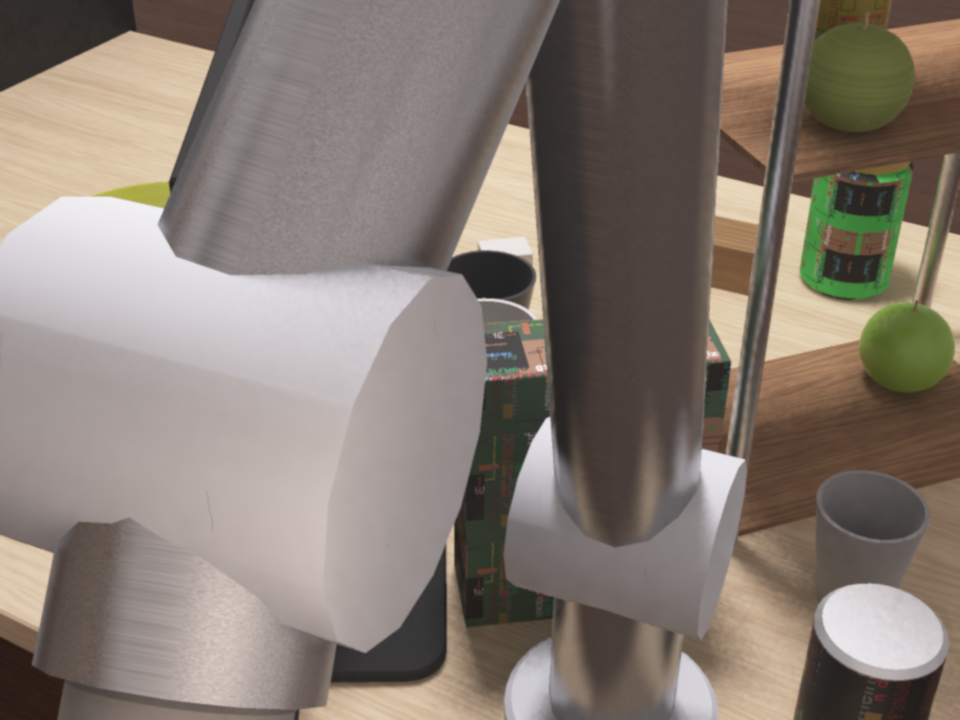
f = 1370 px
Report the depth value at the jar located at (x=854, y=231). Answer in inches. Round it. 48 inches
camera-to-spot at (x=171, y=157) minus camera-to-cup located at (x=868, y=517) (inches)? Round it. 22 inches
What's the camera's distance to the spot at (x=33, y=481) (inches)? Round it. 13 inches
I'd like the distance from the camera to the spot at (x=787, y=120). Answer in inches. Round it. 31 inches
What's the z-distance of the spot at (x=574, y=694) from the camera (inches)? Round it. 31 inches
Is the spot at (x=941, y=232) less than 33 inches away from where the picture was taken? nope
